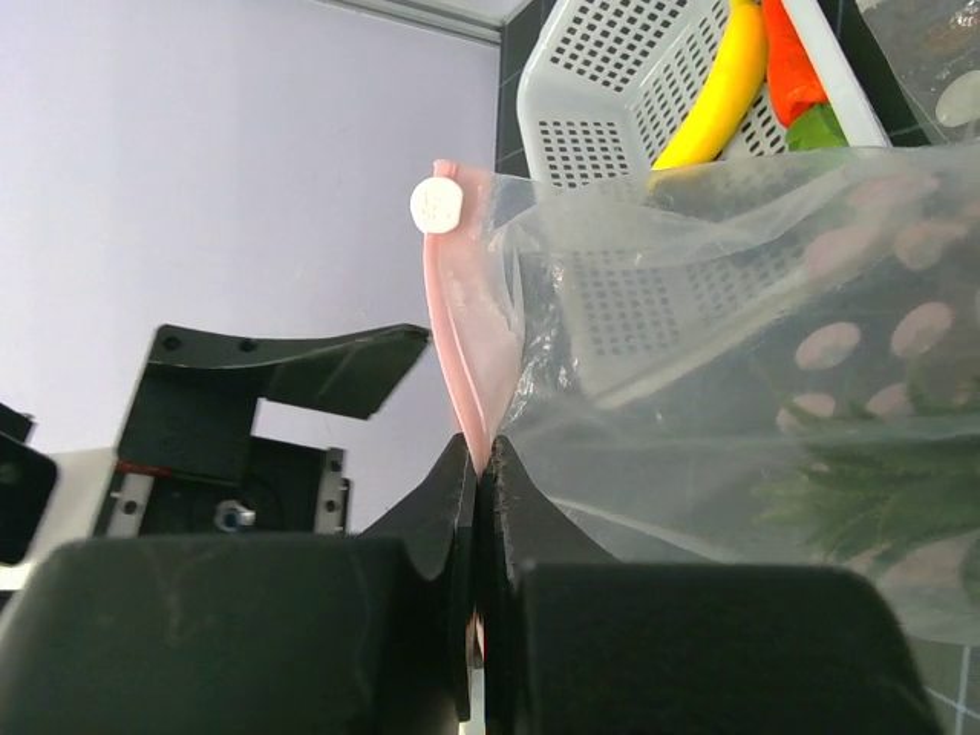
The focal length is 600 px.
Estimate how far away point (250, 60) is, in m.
0.774
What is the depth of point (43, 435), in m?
0.727
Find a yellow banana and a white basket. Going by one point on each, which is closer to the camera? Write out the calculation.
Yellow banana: pixel (712, 121), depth: about 44.5 cm
White basket: pixel (617, 69), depth: about 55.5 cm
Compare the depths: 44.5 < 55.5
Answer: yellow banana
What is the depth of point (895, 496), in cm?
27.0
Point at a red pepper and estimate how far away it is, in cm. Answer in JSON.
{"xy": [793, 84], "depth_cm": 37.2}
